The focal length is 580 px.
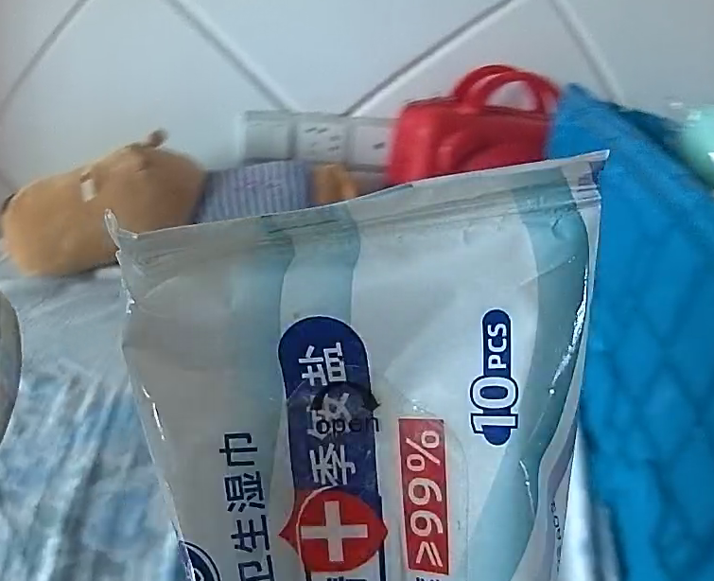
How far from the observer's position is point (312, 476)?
75mm

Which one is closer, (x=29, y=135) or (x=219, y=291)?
(x=219, y=291)

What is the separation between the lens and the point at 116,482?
472mm

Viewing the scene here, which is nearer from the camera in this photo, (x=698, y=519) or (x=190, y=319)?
(x=190, y=319)

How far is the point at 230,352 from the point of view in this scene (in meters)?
0.078

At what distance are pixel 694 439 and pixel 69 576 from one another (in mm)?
462

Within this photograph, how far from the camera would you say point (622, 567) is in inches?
16.35

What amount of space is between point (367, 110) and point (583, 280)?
2.756 ft

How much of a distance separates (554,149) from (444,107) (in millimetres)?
161

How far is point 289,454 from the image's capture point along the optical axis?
7.5cm

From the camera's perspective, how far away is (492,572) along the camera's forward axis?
72mm

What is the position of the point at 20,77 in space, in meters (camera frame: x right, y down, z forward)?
(-0.540, -0.370, 0.792)

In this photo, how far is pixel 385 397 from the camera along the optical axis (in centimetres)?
7.4

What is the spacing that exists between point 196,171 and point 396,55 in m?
0.337

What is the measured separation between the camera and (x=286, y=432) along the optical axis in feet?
0.247

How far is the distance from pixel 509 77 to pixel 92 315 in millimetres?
628

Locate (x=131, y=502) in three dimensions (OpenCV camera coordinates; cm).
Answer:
(-19.8, 17.7, 45.5)

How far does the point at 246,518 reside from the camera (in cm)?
7.6

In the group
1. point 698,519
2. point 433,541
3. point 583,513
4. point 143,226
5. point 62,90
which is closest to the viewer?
point 433,541

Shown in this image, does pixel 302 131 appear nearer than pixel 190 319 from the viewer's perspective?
No

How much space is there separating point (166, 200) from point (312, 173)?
19.2 cm

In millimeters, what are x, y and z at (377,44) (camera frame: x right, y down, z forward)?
(28, -368, 815)

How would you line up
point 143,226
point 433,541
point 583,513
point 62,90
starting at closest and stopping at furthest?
point 433,541 < point 583,513 < point 143,226 < point 62,90
